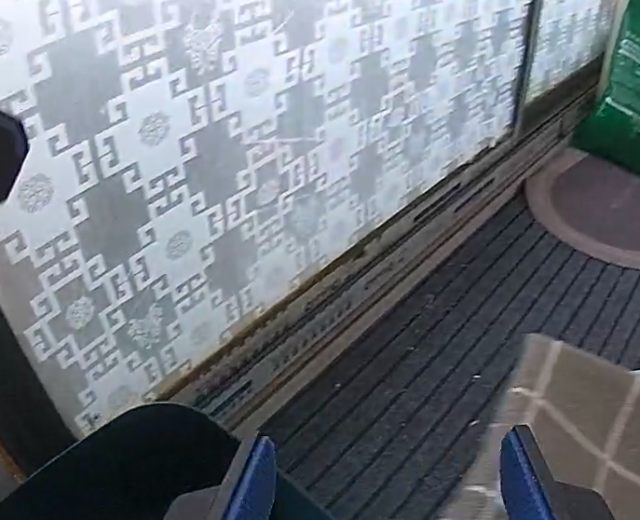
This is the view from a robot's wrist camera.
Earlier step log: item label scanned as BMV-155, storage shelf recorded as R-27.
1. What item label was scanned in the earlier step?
The scanned item label was BMV-155.
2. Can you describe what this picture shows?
A gripper with blue-padded fingers is held over a dark ridged floor mat beside a sliding panel with a silvery geometric pattern, with a brown checked item at the right and something shiny and green in the upper right corner.
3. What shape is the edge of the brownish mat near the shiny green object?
Rounded, like a curve.
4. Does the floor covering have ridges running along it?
Yes, the floor covering has ridges.
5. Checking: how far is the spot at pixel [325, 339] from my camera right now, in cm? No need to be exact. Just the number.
75
